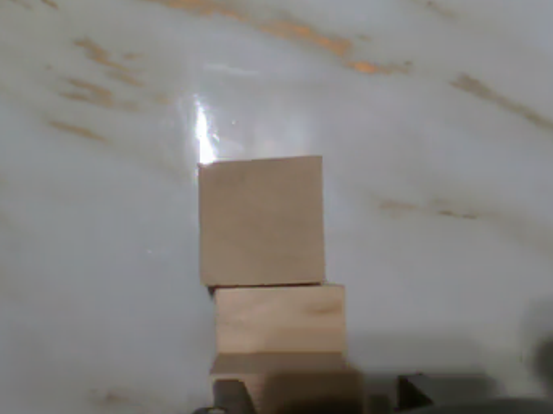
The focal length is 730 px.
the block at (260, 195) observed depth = 27.9cm
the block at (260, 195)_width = 4.6cm
